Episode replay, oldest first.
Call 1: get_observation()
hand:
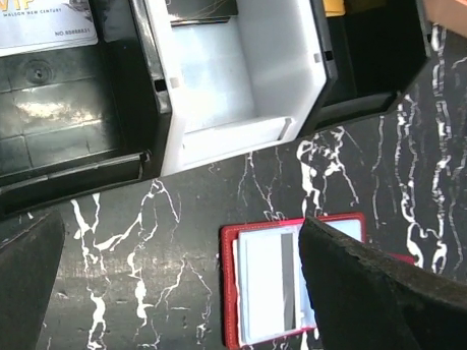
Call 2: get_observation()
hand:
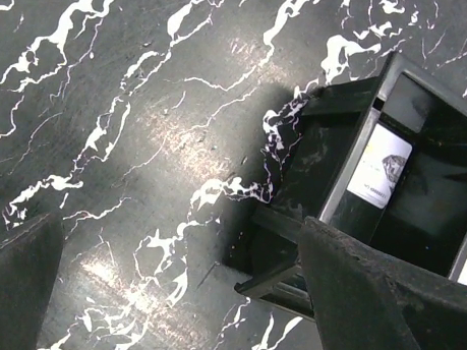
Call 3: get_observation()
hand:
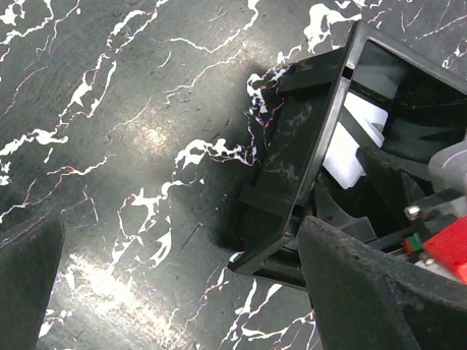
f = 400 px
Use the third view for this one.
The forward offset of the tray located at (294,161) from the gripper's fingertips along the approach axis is 9.5 cm.
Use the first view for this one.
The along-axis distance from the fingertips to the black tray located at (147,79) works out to 11.1 cm.
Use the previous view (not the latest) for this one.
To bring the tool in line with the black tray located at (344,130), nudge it right.
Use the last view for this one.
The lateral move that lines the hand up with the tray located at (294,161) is 7.4 cm right.
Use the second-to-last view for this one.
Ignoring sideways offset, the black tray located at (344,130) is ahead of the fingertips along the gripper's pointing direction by 10.6 cm.
